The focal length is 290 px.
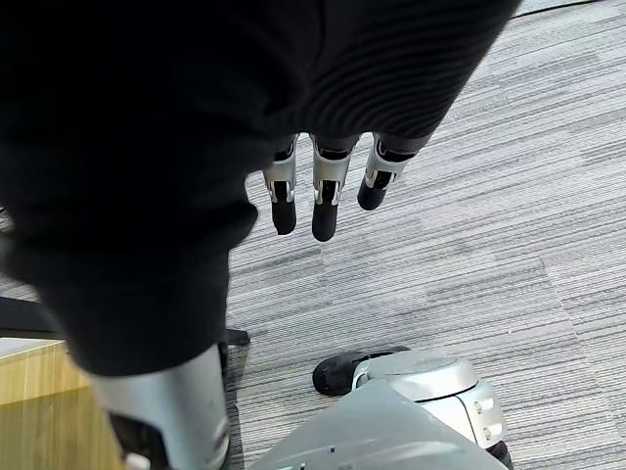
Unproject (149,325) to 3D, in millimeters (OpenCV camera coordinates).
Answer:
(-27, 14, 51)

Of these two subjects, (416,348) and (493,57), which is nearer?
(416,348)

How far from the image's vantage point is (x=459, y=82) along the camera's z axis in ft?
0.216

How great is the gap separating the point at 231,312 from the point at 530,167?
2.019ft

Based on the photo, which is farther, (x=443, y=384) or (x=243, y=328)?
(x=243, y=328)

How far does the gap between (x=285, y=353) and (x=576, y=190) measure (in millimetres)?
578

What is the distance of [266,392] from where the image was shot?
52.4cm

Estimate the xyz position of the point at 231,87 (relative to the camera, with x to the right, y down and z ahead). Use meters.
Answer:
(-0.012, -0.026, 0.047)

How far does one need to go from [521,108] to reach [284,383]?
67.7 cm

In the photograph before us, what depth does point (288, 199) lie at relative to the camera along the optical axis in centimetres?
15.3

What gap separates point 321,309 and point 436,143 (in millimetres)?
394

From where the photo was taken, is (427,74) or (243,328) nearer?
(427,74)

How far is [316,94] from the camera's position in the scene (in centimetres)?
6.2

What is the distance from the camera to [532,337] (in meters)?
0.451

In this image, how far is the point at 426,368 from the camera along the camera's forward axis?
26.1 centimetres

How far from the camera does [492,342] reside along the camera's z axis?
46.2 cm

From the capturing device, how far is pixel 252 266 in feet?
1.965

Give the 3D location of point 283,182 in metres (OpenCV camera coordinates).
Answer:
(-0.010, -0.030, 0.137)

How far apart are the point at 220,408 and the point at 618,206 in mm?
676

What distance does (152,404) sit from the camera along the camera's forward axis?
2.12 inches

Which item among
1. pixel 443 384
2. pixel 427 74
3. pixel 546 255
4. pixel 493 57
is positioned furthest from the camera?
pixel 493 57

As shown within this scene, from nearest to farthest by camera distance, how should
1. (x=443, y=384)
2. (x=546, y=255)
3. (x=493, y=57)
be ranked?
1. (x=443, y=384)
2. (x=546, y=255)
3. (x=493, y=57)

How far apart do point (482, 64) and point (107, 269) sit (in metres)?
0.778
